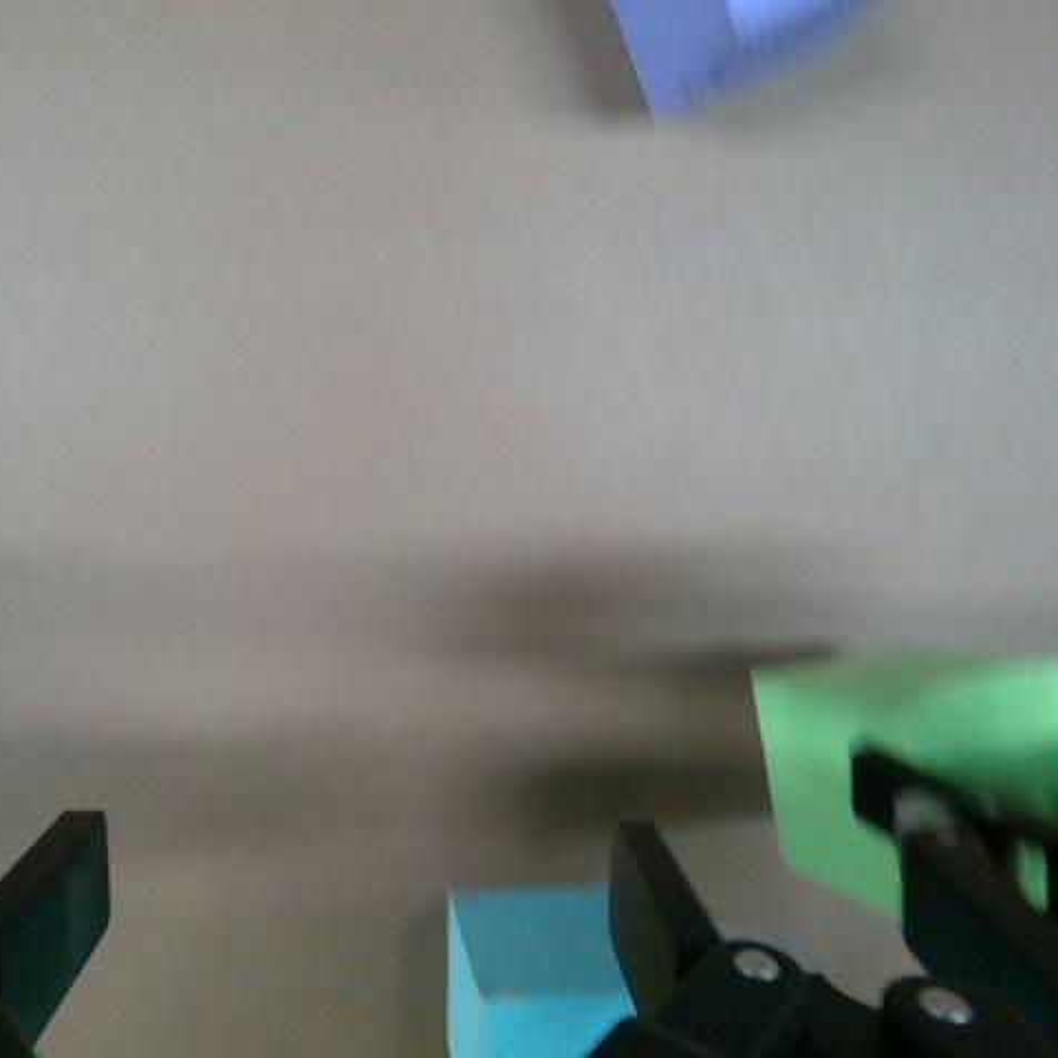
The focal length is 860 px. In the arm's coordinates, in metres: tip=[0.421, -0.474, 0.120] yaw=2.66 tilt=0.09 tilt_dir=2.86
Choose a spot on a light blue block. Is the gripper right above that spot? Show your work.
Light blue block: pixel (536, 990)
Spot straight below the gripper: (353, 694)
Gap right in the image: about 0.051 m
Gap up in the image: about -0.077 m
Image right, in the arm's axes = (cos(yaw), sin(yaw)) = (cos(2.66), sin(2.66)) = (-0.886, 0.463)
Image up, in the arm's axes = (-sin(yaw), cos(yaw)) = (-0.463, -0.886)
Move = gap right * image right + gap up * image up = 0.051 * (-0.886, 0.463) + (-0.077) * (-0.463, -0.886) = (-0.010, 0.092) m
Target = tip + move = (0.421, -0.474) + (-0.010, 0.092) = (0.411, -0.382) m
Distance to move = sqrt((-0.010)^2 + 0.092^2) = 0.093 m
Lined up (within 0.02 m)? 0.093 >= 0.02, so no
